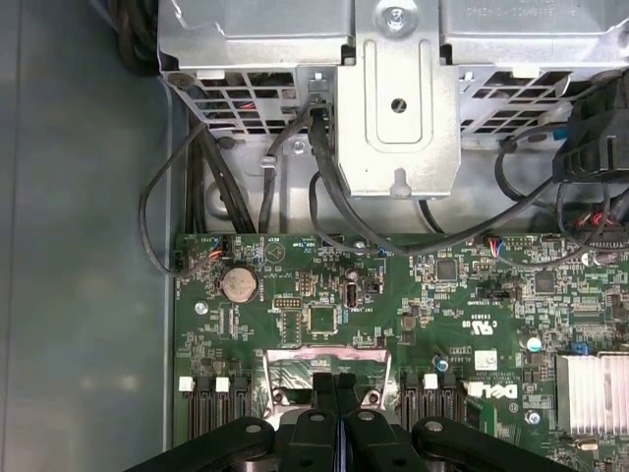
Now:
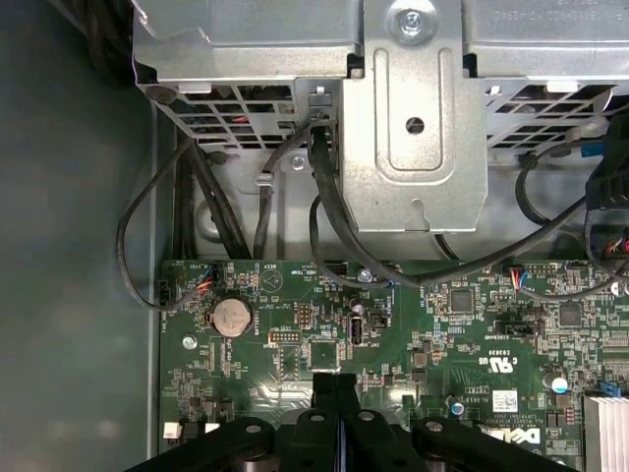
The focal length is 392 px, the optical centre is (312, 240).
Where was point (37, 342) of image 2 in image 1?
[79, 288]
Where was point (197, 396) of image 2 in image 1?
[207, 357]
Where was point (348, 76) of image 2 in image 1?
[342, 63]
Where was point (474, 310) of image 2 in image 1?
[458, 278]
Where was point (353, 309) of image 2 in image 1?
[348, 276]
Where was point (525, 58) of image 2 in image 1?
[493, 48]
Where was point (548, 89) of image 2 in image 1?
[514, 75]
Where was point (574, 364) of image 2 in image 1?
[548, 327]
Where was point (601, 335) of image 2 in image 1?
[573, 301]
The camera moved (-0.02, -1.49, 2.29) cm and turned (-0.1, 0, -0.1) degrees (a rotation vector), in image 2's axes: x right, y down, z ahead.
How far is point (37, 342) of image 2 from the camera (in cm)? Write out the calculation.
Match in image 1: (79, 288)
Lens distortion: small
Without the rotation = (79, 288) rotated by (0.1, 0, 0.1) degrees = (79, 287)
Parallax in y = 287 - 342 = -55 px
Pixels from centre = 287 - 240 = 47 px
Depth = (focal length * move down - pixels from centre * move ahead) / parallax = (392 * (-1.49) - 47 * 2.29) / (-55) = (-584.08 - 107.63) / (-55) = -691.71 / (-55) = 12.6 cm
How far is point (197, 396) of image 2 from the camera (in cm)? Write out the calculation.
Match in image 1: (207, 357)
Lens distortion: small
Without the rotation = (207, 357) rotated by (0.1, 0, 0.1) degrees = (207, 356)
Parallax in y = 356 - 396 = -40 px
Pixels from centre = 356 - 240 = 116 px
Depth = (focal length * move down - pixels from centre * move ahead) / parallax = (392 * (-1.49) - 116 * 2.29) / (-40) = (-584.08 - 265.64) / (-40) = -849.72 / (-40) = 21.2 cm
